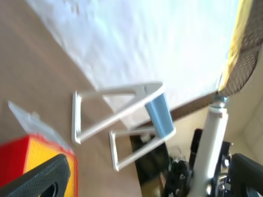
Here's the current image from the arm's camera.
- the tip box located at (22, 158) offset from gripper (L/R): Left: 17 centimetres
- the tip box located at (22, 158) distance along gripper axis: 9 centimetres
